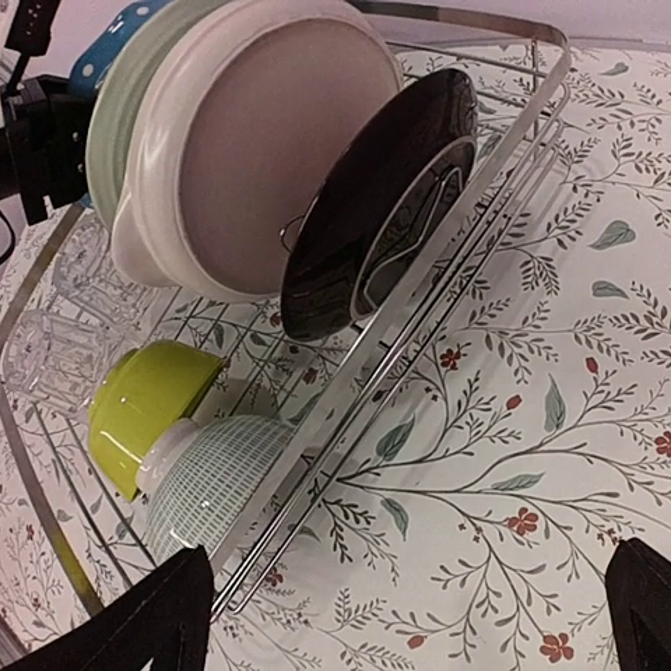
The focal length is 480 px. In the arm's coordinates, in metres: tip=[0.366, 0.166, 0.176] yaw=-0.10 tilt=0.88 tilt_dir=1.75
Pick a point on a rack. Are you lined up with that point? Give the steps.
Rack: at (359, 366)
Where the gripper would land if it went straight down: (506, 537)
Error right in the image: about -0.041 m
Error up in the image: about 0.073 m
Image right, in the arm's axes = (cos(yaw), sin(yaw)) = (cos(-0.10), sin(-0.10)) = (0.995, -0.100)
Image up, in the arm's axes = (-sin(yaw), cos(yaw)) = (0.100, 0.995)
Move = error right * image right + error up * image up = -0.041 * (0.995, -0.100) + 0.073 * (0.100, 0.995) = (-0.033, 0.077) m
Goal = tip + move = (0.366, 0.166) + (-0.033, 0.077) = (0.333, 0.243) m
Length of the move = sqrt((-0.033)^2 + 0.077^2) = 0.084 m
Lined up (within 0.02 m)? 0.084 >= 0.02, so no
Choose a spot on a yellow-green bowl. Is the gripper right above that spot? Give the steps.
Yellow-green bowl: at (157, 383)
Where the gripper would land if it went straight down: (506, 537)
Error right in the image: about -0.167 m
Error up in the image: about 0.081 m
Image right, in the arm's axes = (cos(yaw), sin(yaw)) = (cos(-0.10), sin(-0.10)) = (0.995, -0.100)
Image up, in the arm's axes = (-sin(yaw), cos(yaw)) = (0.100, 0.995)
Move = error right * image right + error up * image up = -0.167 * (0.995, -0.100) + 0.081 * (0.100, 0.995) = (-0.158, 0.097) m
Goal = tip + move = (0.366, 0.166) + (-0.158, 0.097) = (0.208, 0.263) m
Length of the move = sqrt((-0.158)^2 + 0.097^2) = 0.185 m
Lined up (within 0.02 m)? 0.185 >= 0.02, so no
